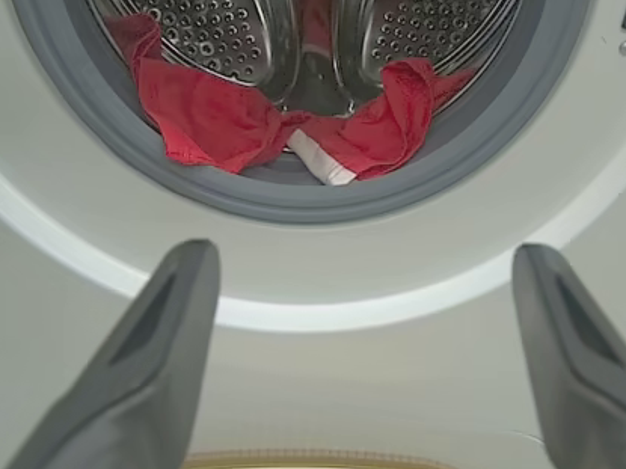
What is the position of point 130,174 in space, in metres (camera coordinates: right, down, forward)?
(-0.115, -0.039, 0.479)

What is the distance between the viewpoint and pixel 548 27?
42.0 cm

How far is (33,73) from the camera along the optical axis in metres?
0.45

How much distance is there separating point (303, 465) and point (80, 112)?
0.926 ft

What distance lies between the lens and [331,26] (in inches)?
30.52

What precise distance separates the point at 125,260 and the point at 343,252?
14.5 cm

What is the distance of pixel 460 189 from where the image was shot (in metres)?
0.48

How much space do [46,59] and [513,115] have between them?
28.2 centimetres

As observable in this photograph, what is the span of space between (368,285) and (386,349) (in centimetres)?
4.9

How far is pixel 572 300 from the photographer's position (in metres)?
0.09

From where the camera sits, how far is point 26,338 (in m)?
0.52

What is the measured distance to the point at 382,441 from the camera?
57.5cm

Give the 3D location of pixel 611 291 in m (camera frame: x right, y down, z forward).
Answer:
(0.207, 0.040, 0.497)

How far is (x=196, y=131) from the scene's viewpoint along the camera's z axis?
1.600ft

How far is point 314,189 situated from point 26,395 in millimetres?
261

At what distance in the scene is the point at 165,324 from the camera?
0.291 ft

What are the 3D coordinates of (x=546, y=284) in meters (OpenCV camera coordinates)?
(0.030, 0.006, 0.093)

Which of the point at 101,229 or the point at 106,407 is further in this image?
the point at 101,229

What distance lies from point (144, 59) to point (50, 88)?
0.250 feet
